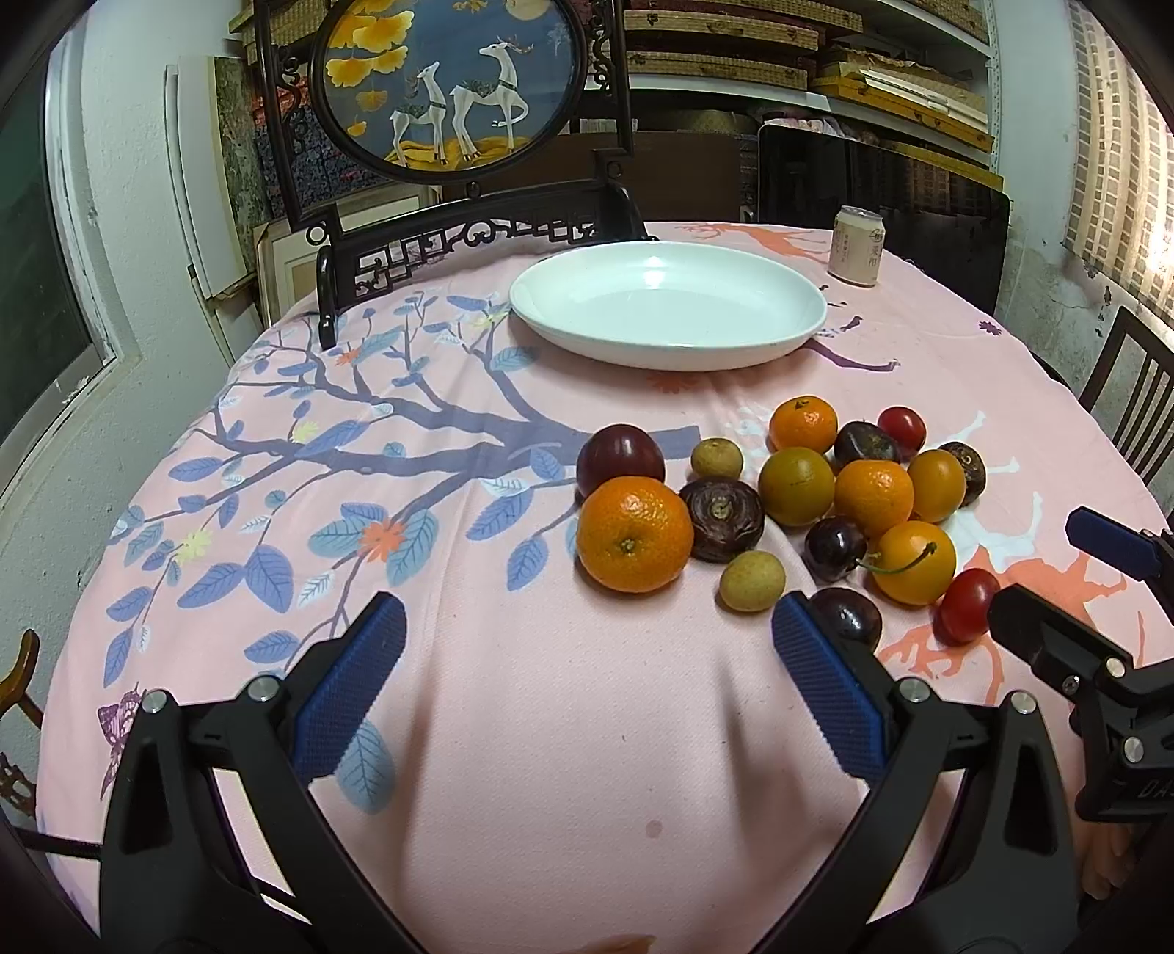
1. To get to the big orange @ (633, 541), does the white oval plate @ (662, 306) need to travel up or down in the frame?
Down
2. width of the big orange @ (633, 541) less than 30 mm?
No
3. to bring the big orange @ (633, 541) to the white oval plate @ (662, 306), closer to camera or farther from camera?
Farther
